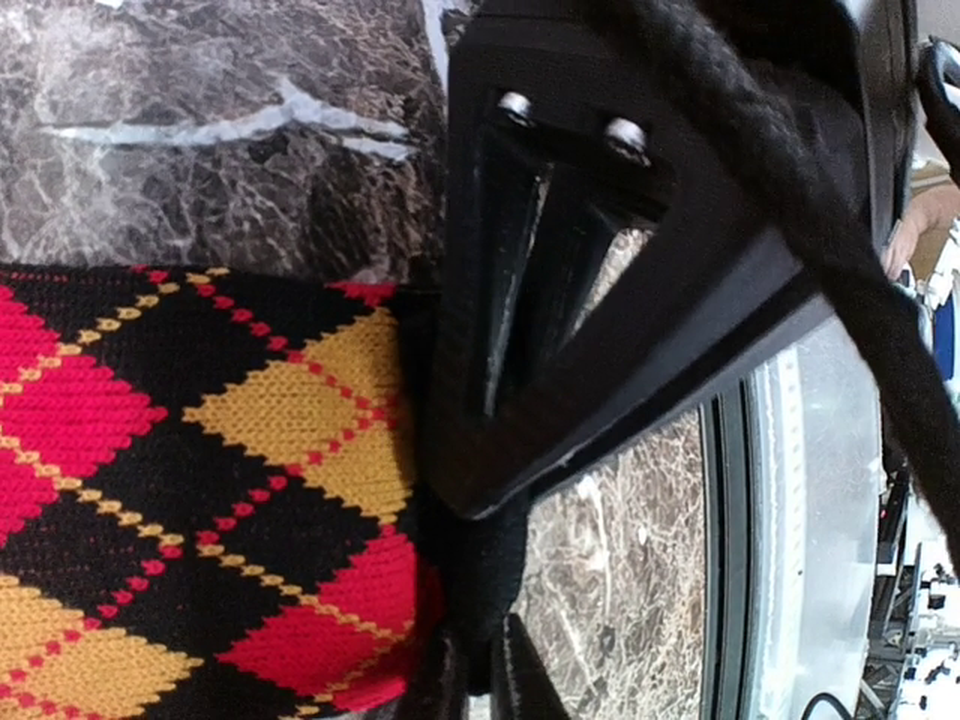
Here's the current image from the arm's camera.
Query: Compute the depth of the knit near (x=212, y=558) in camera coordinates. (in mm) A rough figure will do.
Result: 66 millimeters
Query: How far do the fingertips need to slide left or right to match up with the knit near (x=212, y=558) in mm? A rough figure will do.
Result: 40 millimeters to the left
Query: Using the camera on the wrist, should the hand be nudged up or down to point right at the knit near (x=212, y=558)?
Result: up
